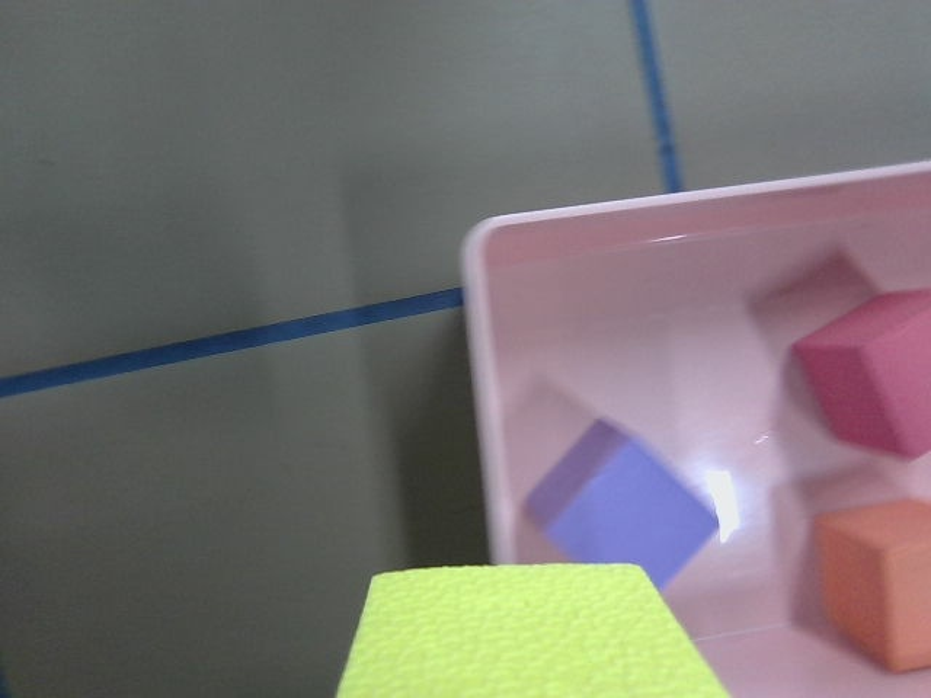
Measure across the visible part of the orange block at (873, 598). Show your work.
Real size ≈ 7.8 cm
Endpoints: (873, 506), (873, 656)
Size in pixels = 656 - 506 = 150 px
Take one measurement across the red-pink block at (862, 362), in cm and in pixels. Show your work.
Real size ≈ 7.5 cm
Endpoints: (862, 306), (862, 444)
Size in pixels = 444 - 306 = 138 px
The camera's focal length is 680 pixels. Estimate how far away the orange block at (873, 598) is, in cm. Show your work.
Distance from the camera = focal length × real size / size in pixels = 680 × 7.8 / 150 = 35.4 cm
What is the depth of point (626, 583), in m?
0.131
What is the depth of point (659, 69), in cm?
37.1
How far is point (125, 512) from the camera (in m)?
0.357
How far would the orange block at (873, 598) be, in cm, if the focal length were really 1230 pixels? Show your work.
Distance from the camera = focal length × real size / size in pixels = 1230 × 7.8 / 150 = 64.0 cm
